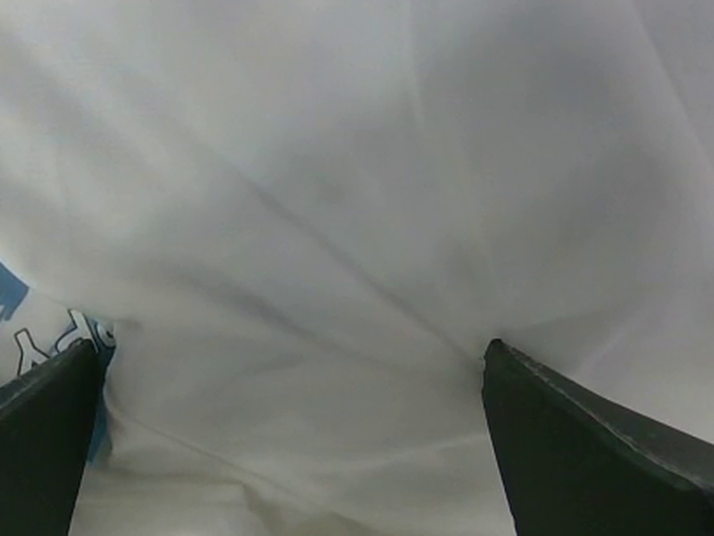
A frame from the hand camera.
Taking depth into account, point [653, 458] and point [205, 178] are 91 millimetres apart.
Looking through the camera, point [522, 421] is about 129 millimetres away.
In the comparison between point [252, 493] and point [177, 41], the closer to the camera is point [177, 41].
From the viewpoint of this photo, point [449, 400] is 153 millimetres away.
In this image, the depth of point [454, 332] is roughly 148 millimetres.
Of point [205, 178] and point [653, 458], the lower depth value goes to point [653, 458].
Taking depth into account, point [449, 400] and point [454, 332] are 17 millimetres apart.
